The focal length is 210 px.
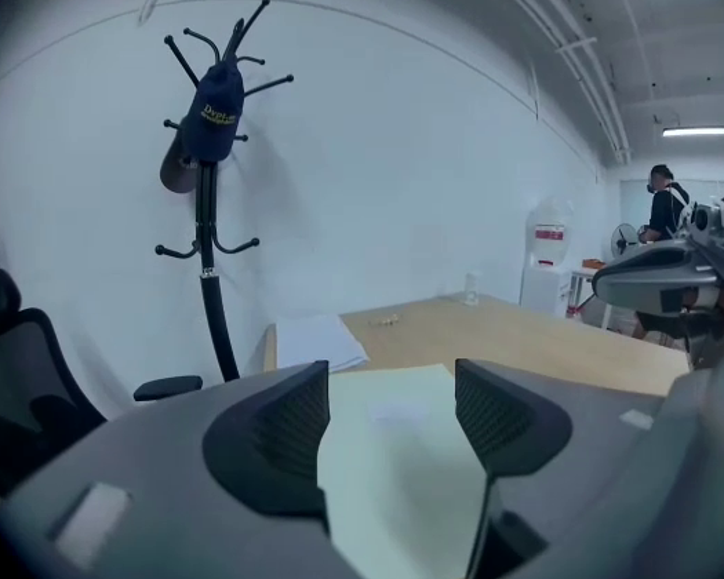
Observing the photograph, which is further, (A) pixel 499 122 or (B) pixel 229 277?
(A) pixel 499 122

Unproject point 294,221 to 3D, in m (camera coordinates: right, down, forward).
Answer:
(-0.234, -0.228, 0.678)

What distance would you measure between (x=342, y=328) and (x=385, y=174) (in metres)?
0.601

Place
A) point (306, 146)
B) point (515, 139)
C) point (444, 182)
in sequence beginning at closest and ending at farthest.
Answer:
point (306, 146), point (444, 182), point (515, 139)

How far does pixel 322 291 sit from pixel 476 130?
3.795ft

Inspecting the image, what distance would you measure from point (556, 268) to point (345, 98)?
5.221ft

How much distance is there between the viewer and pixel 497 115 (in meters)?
0.855

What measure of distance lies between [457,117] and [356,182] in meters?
0.686

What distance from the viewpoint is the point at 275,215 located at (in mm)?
651

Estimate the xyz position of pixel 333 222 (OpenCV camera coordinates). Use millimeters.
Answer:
(-108, -238, 724)

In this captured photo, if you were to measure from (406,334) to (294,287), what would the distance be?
41.4 centimetres

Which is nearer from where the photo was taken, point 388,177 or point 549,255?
point 388,177

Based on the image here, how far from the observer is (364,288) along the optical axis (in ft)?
2.726

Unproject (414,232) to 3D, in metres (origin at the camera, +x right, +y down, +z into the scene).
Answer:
(0.223, -0.246, 0.849)

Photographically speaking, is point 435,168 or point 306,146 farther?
point 435,168

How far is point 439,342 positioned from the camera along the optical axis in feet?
1.909

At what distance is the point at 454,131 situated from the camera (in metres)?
0.790

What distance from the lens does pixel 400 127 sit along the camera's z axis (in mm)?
704

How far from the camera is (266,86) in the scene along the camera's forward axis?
0.379 m

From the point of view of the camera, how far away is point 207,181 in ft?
1.357

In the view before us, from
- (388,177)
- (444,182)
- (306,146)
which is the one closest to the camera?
(306,146)

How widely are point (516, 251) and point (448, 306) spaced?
0.815 metres

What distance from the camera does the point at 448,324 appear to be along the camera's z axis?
685mm
